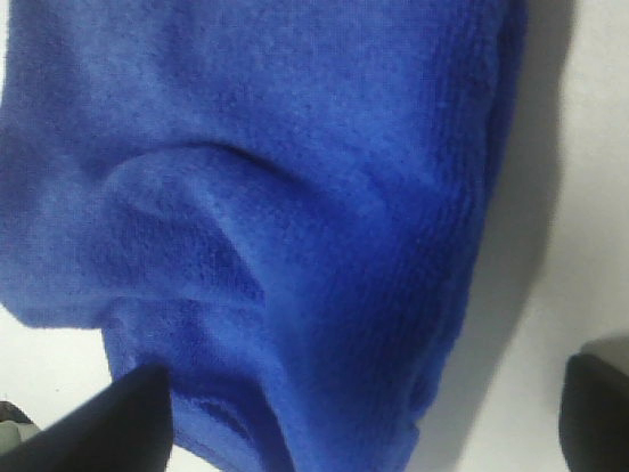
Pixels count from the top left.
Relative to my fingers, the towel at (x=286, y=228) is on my left.
